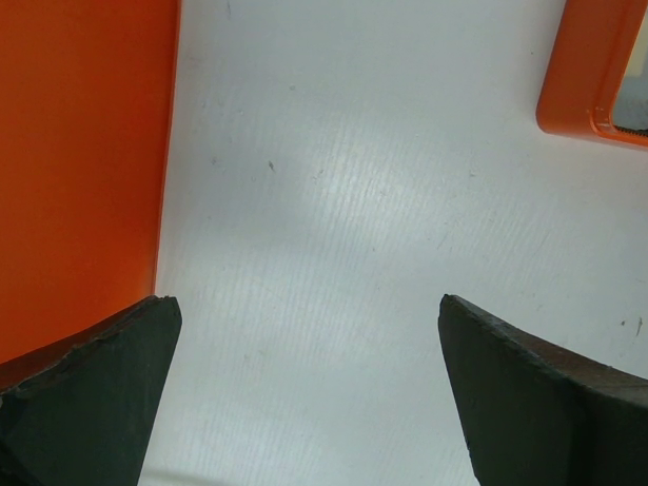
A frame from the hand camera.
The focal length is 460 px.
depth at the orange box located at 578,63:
26.7 cm
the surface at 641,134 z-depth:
26.1 cm
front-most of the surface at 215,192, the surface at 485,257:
The surface at 215,192
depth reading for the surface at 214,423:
32.1 cm
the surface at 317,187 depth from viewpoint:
28.8 cm
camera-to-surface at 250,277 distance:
29.6 cm
